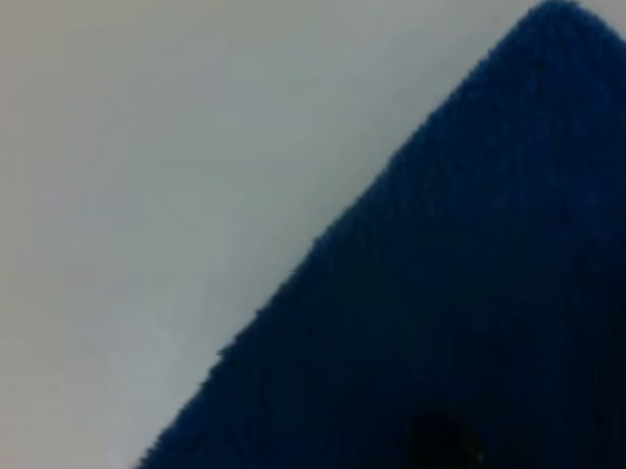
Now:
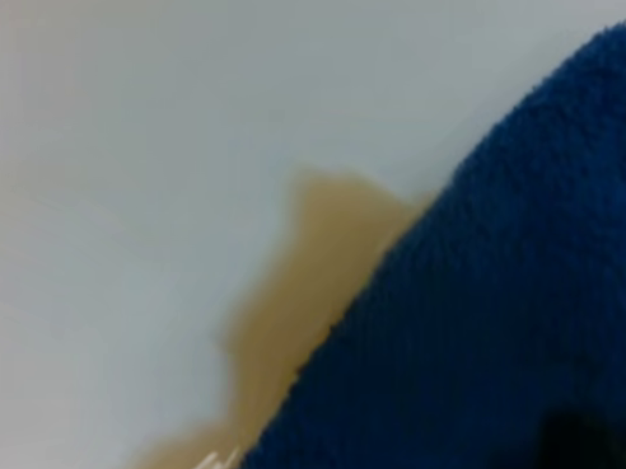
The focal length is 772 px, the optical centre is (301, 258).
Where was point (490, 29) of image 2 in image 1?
out of view
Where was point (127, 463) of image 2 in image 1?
out of view
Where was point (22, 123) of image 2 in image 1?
out of view
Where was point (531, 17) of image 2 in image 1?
out of view
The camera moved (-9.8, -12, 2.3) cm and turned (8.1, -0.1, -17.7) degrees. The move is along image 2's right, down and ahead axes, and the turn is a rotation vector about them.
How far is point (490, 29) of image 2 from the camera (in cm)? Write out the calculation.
Match in image 1: out of view, so can't triangulate
Depth ≈ 14.9 cm
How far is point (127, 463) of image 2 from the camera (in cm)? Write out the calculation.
Match in image 1: out of view, so can't triangulate
Depth ≈ 12.9 cm
